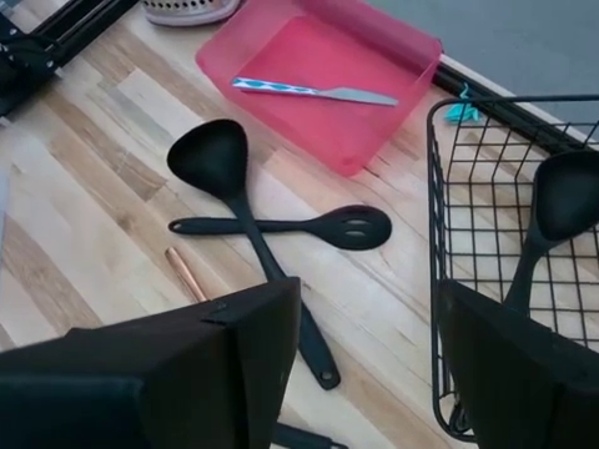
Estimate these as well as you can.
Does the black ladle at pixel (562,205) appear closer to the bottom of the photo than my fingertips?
No.
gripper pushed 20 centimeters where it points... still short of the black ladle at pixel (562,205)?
yes
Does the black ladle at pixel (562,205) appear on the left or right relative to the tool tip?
Going by the photo, right.
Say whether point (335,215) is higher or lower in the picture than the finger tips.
In the picture, point (335,215) appears higher than the finger tips.
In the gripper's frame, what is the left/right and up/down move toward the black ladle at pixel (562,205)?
You'd move 22.3 centimeters right and 6.8 centimeters down.
